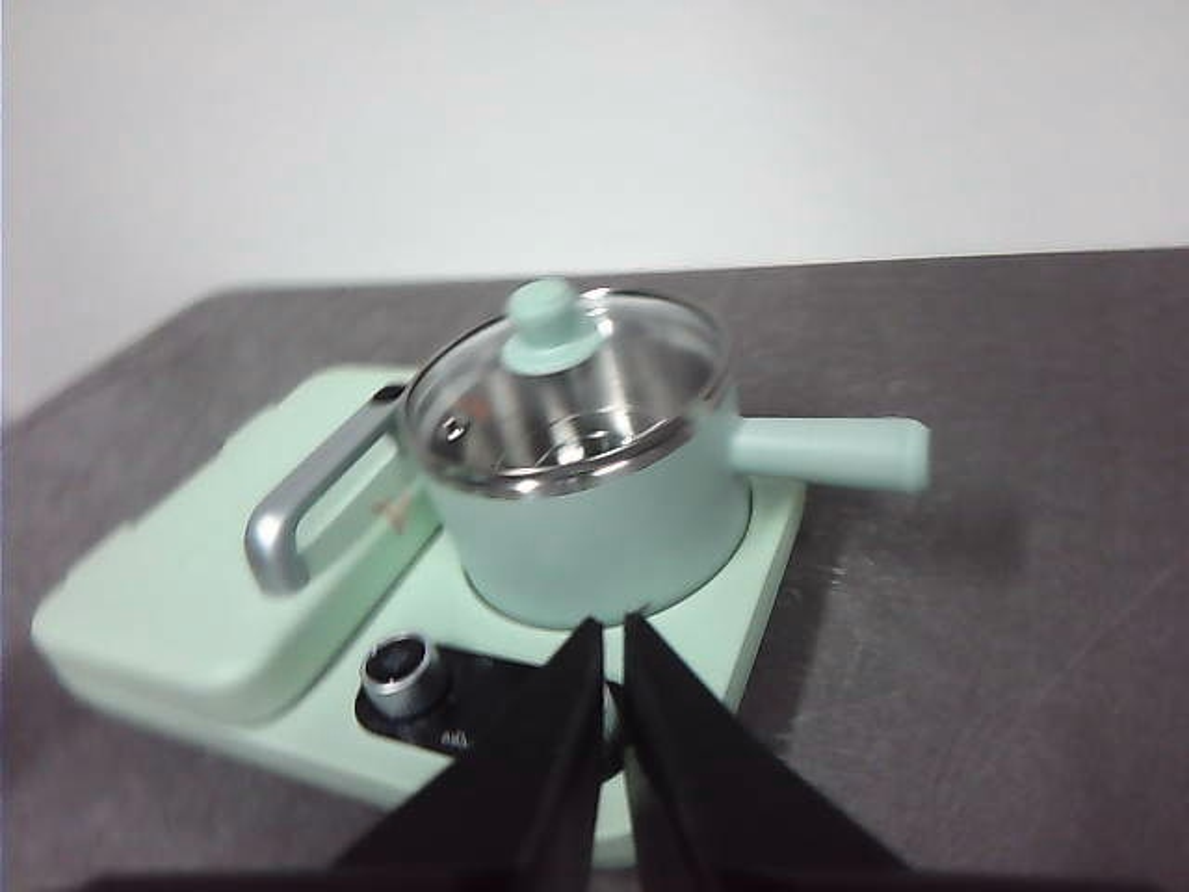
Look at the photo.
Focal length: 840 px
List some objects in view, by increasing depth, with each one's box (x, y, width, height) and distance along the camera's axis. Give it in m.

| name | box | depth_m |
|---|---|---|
| light green electric stove | [33, 366, 771, 500] | 0.395 |
| light green cooking pot | [247, 279, 682, 349] | 0.430 |

